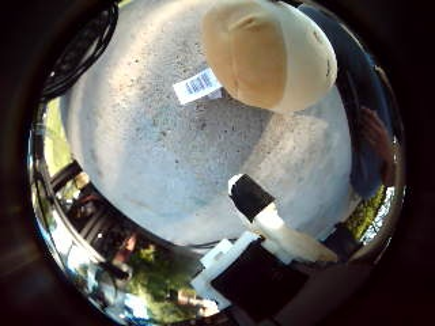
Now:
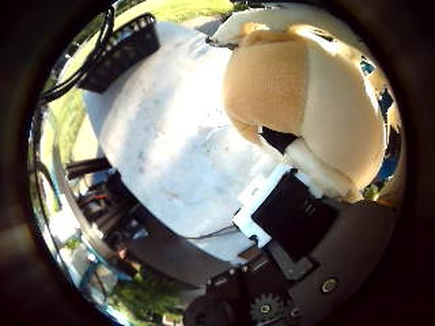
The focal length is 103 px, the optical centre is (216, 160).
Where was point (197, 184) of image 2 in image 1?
[162, 191]
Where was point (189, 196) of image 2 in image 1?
[157, 206]
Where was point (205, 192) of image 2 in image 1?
[178, 203]
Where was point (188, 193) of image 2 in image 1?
[154, 203]
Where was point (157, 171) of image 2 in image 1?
[111, 174]
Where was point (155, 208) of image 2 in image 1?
[129, 214]
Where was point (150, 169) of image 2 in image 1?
[105, 171]
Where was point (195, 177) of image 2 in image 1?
[154, 181]
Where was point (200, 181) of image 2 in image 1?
[164, 188]
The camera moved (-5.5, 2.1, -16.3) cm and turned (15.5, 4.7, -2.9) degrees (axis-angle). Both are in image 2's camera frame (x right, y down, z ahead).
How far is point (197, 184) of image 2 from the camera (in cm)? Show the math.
Match in image 1: (162, 191)
Lens distortion: too large to triangulate
Depth ~ 29.8 cm
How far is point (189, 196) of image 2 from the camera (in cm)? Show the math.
Match in image 1: (157, 206)
Lens distortion: too large to triangulate
Depth ~ 30.3 cm
